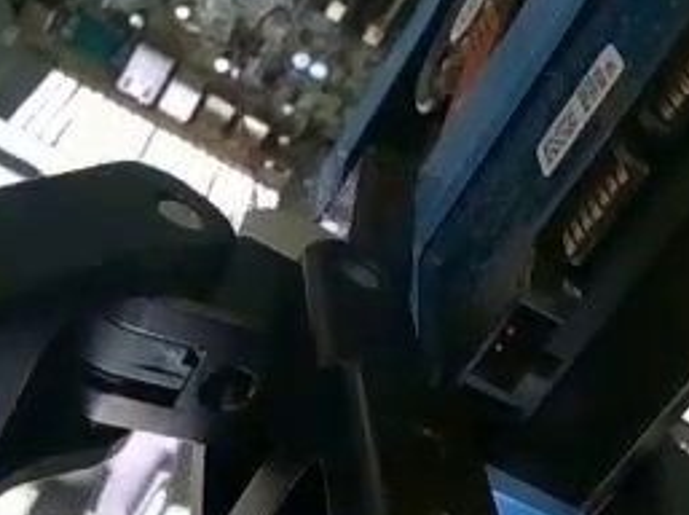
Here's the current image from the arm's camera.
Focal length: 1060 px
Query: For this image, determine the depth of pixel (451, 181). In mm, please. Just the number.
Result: 133
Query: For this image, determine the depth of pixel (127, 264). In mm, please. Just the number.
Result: 94
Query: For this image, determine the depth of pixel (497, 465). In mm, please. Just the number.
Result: 111
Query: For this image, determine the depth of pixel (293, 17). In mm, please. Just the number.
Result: 495
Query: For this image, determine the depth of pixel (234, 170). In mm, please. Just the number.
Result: 503
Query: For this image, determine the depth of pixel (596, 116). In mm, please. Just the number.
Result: 105
